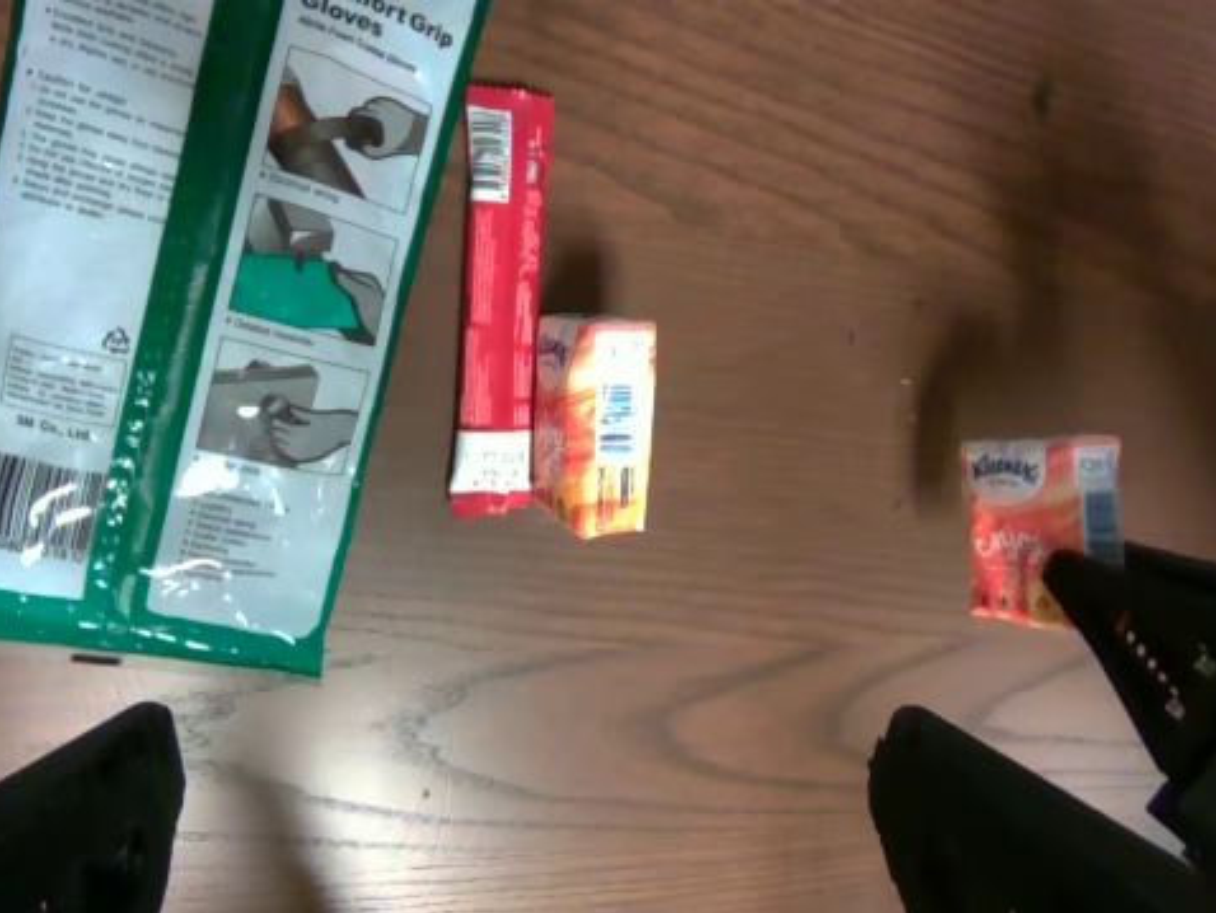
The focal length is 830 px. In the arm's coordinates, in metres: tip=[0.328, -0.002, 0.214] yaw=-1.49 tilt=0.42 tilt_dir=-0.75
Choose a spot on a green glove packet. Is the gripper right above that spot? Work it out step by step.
Green glove packet: at (174, 306)
Where the gripper would land: (330, 453)
Error right in the picture: about -0.048 m
Error up in the picture: about 0.050 m
Picture right, in the arm's axes = (cos(yaw), sin(yaw)) = (cos(-1.49), sin(-1.49)) = (0.081, -0.997)
Picture up, in the arm's axes = (-sin(yaw), cos(yaw)) = (0.997, 0.081)
Move = error right * picture right + error up * picture up = -0.048 * (0.081, -0.997) + 0.050 * (0.997, 0.081) = (0.046, 0.052) m
Target = tip + move = (0.328, -0.002) + (0.046, 0.052) = (0.374, 0.050) m
Distance to move = sqrt(0.046^2 + 0.052^2) = 0.069 m
Lined up (within 0.02 m)? 0.069 >= 0.02, so no
